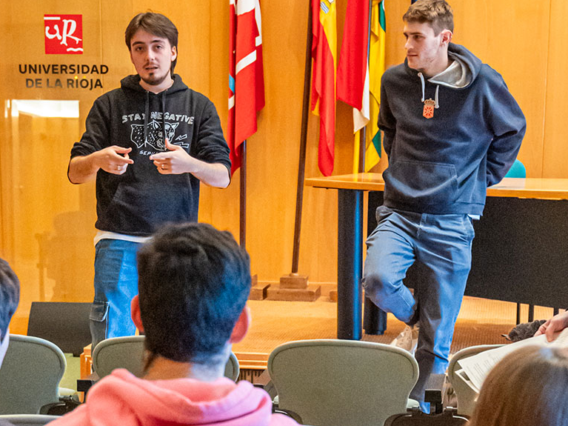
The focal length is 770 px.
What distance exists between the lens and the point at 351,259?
3690 millimetres

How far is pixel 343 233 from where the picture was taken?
12.0 feet

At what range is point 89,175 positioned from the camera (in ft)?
9.78

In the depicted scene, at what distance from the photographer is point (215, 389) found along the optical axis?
1.02 m

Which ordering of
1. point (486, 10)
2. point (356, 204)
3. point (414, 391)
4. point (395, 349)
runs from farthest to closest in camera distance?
point (486, 10)
point (356, 204)
point (414, 391)
point (395, 349)

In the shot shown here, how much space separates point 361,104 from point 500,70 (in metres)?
0.98

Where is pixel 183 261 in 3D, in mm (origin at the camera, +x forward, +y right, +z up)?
(1111, -145, -70)

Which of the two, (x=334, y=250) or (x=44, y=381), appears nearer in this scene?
(x=44, y=381)

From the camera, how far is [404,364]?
212 cm

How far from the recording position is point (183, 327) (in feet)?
3.56

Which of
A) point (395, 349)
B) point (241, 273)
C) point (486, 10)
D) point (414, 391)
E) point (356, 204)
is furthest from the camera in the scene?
point (486, 10)

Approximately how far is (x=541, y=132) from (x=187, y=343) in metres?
4.57

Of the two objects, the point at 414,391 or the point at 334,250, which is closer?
the point at 414,391

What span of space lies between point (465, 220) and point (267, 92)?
2625 mm

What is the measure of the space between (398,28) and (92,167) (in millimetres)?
2977

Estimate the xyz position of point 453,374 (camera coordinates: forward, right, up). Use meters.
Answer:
(2.07, 0.46, -0.44)

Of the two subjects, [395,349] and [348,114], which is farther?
[348,114]

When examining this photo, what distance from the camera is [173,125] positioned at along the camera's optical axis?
3.09 metres

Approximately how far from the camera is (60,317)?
4260 millimetres

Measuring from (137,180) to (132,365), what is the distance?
3.15ft

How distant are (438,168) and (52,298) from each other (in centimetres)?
341

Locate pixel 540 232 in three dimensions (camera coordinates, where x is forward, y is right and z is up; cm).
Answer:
(356, 119, -9)

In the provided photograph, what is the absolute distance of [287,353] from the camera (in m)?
2.19
